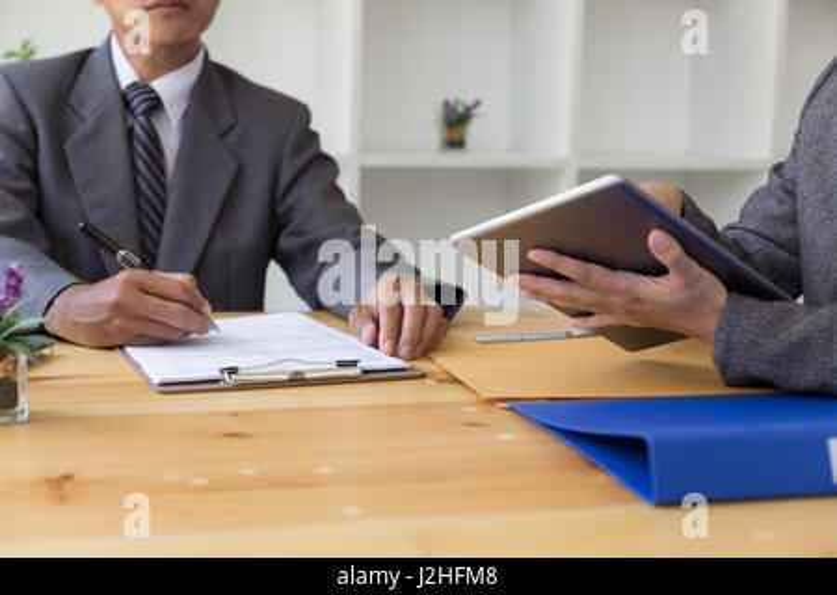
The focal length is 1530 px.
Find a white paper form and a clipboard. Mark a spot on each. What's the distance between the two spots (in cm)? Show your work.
White paper form: pixel (259, 350), depth ≈ 122.5 cm
Clipboard: pixel (278, 380), depth ≈ 112.5 cm
Gap across the image ≈ 3.0 cm
Depth gap = 122.5 − 112.5 = 10.0 cm
Distance = √(gap across the image² + depth gap²) = √(3.0² + 10.0²) = 10.4 cm
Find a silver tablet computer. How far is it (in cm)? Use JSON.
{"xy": [607, 242], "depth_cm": 108.3}
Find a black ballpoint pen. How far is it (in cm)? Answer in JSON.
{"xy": [119, 251], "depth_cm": 129.9}
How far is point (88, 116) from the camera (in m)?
1.612
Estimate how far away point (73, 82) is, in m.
1.647
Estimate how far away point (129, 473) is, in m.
0.921
